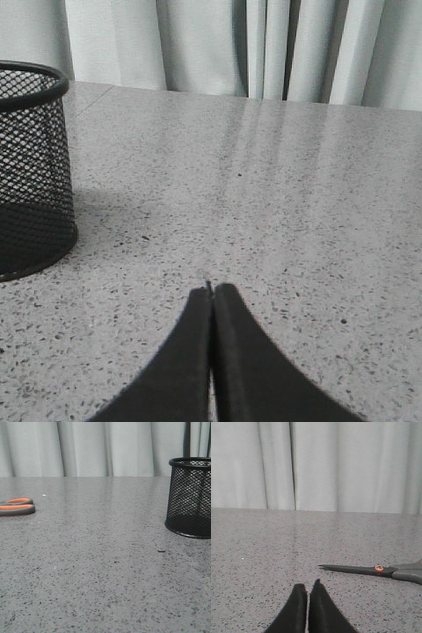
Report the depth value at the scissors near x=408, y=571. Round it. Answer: Approximately 32cm.
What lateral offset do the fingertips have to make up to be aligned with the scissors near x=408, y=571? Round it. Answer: Should be 13cm right.
